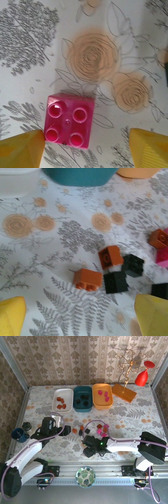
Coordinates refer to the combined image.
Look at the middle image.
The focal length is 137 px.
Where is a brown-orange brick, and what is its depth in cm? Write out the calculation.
Position in the image: (88, 279)
Edge pixels: (74, 277), (102, 283)
Apparent size = sqrt((102 - 74)**2 + (283 - 277)**2) = 29 px
Real size ~ 4.1 cm
Depth = focal length * real size / apparent size = 137 * 4.1 / 29 = 19.4 cm
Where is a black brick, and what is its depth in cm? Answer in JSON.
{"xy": [115, 281], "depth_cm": 19.6}
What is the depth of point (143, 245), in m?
0.28
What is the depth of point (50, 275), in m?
0.20
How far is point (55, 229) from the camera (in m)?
0.22
